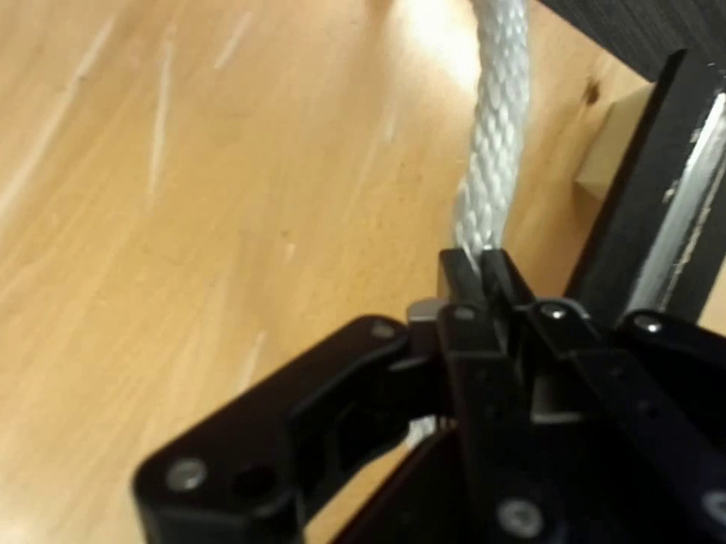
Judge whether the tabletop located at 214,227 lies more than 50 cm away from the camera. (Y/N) N.
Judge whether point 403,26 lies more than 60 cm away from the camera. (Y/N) N.
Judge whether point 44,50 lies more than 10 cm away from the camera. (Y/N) Y.
